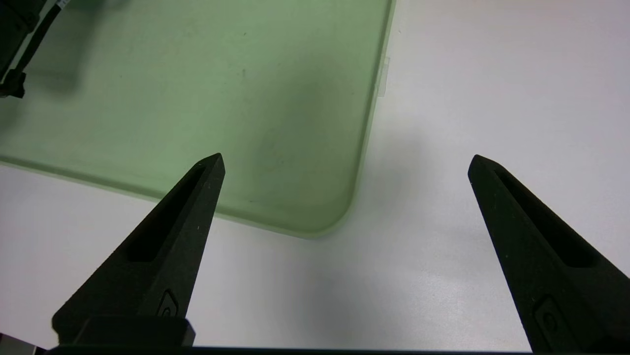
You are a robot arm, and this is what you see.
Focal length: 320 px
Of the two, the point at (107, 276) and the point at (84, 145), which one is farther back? the point at (84, 145)
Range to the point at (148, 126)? 26.8 centimetres
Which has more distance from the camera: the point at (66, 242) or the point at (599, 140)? the point at (66, 242)
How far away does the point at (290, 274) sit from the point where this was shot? 23.3 centimetres
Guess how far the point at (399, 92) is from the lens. 24.2 centimetres
